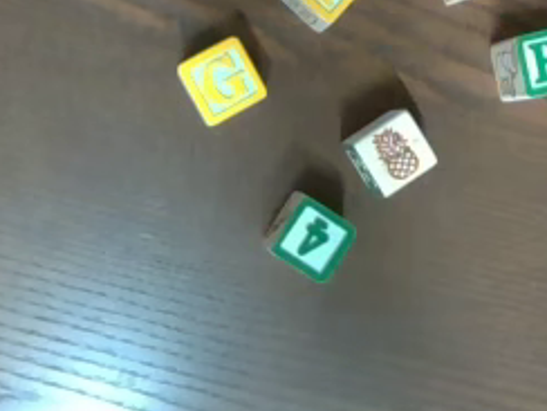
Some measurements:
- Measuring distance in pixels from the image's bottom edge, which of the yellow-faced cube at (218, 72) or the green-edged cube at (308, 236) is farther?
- the yellow-faced cube
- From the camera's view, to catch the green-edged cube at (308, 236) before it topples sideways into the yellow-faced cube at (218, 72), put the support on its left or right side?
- left
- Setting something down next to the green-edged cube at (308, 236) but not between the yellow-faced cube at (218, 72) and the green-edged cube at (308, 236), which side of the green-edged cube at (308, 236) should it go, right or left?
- right
